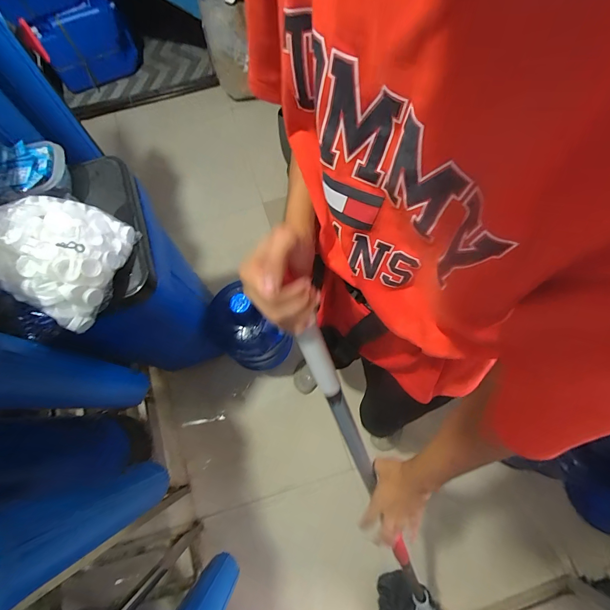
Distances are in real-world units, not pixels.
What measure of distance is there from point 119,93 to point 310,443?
2572 millimetres

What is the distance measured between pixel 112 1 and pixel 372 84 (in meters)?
2.574

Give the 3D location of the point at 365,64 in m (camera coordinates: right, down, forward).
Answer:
(0.036, -0.147, 0.211)

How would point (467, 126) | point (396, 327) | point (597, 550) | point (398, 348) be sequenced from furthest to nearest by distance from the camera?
point (597, 550)
point (398, 348)
point (396, 327)
point (467, 126)

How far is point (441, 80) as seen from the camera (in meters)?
0.177

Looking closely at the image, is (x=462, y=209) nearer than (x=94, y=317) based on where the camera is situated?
Yes

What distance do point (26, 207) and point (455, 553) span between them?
5.210ft

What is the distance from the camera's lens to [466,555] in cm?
118.2

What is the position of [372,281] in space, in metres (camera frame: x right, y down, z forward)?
(0.070, -0.024, 0.355)

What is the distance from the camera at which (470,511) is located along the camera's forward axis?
4.167 ft

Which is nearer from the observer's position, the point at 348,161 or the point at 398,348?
the point at 348,161

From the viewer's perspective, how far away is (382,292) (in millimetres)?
361

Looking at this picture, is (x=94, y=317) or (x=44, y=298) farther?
(x=94, y=317)

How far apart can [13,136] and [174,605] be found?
139.4cm

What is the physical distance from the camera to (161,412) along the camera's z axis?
1.345 metres

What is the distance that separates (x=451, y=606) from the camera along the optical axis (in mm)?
1080

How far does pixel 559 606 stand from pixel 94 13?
10.928ft

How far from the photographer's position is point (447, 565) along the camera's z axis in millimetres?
1155

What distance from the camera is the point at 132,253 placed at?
0.613m

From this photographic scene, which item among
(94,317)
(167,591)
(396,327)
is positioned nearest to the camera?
(396,327)

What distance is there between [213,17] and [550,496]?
7.892 feet

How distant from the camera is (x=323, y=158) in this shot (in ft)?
0.921

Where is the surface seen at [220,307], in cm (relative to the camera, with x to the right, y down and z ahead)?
(-27.4, 1.0, 104.1)
